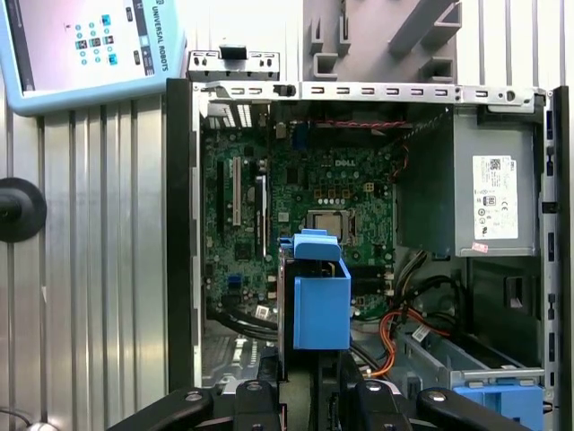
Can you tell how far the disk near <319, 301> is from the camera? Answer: Roughly 121 mm from the viewpoint.
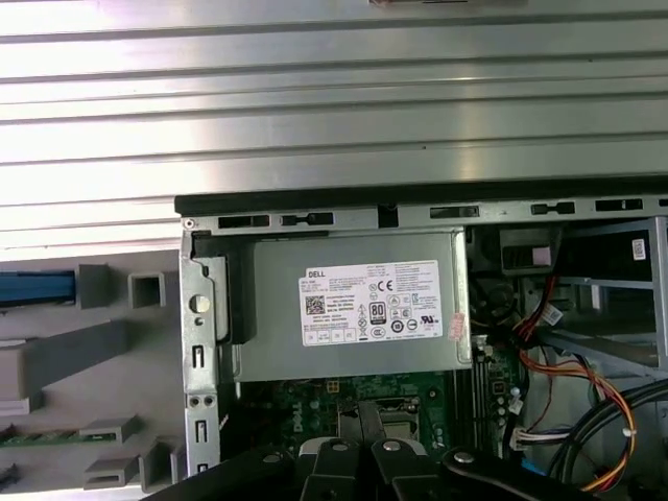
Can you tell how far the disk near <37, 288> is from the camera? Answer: Roughly 296 mm from the viewpoint.
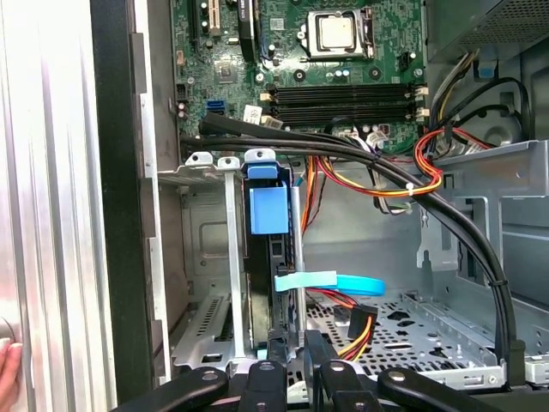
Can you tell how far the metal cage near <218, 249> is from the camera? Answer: Roughly 347 mm from the viewpoint.
